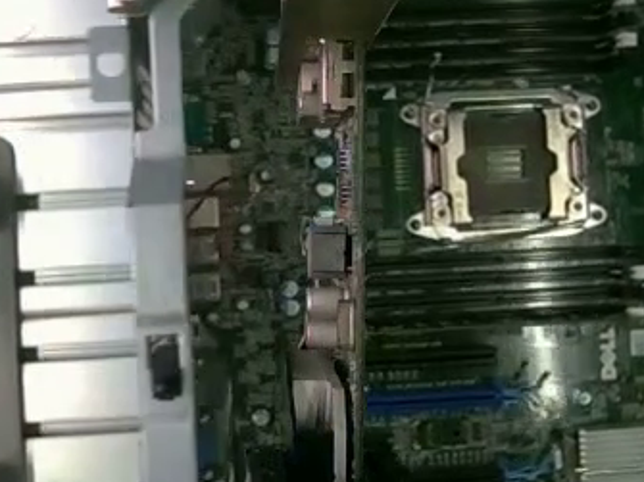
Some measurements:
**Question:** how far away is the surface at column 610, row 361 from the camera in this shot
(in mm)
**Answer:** 393 mm

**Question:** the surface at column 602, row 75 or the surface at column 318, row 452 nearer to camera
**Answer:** the surface at column 318, row 452

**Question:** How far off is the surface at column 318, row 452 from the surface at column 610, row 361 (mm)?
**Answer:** 293 mm

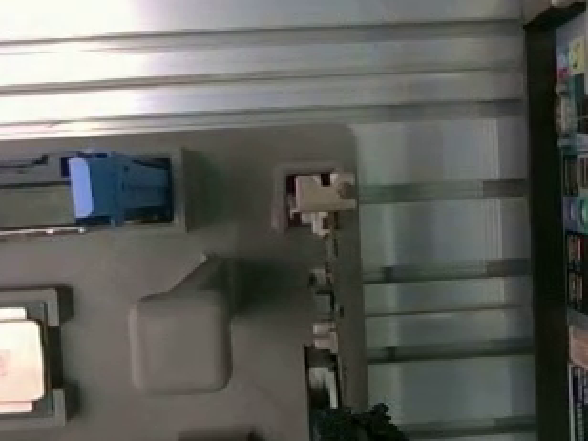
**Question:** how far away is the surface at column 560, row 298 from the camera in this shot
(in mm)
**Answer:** 355 mm

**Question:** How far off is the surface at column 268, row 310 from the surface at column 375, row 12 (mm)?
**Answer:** 155 mm

